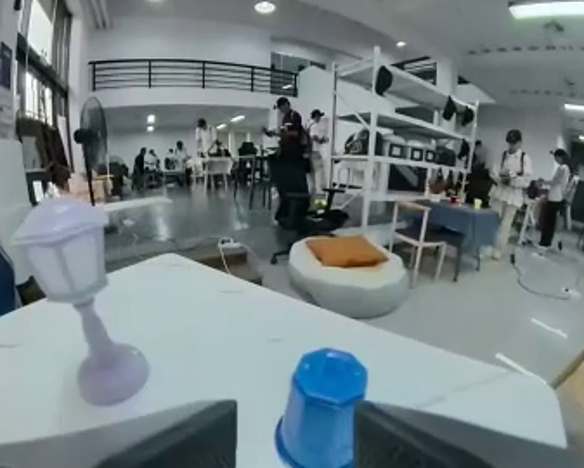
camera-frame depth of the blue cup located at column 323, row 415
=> 13.4 centimetres
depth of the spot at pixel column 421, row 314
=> 165.7 centimetres
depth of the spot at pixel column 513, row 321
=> 154.7 centimetres
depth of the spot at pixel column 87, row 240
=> 16.4 centimetres
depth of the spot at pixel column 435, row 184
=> 254.0 centimetres
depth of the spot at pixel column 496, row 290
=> 201.5 centimetres
